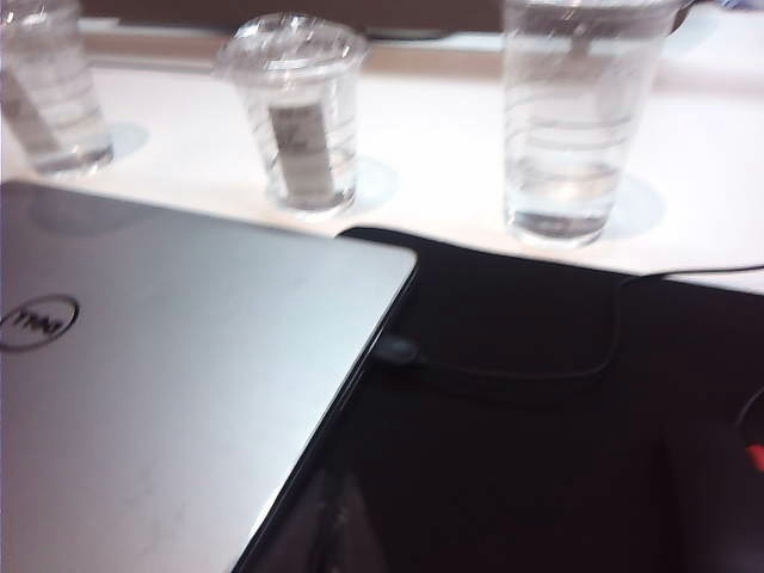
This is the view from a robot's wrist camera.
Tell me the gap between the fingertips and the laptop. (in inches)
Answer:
6.8 in
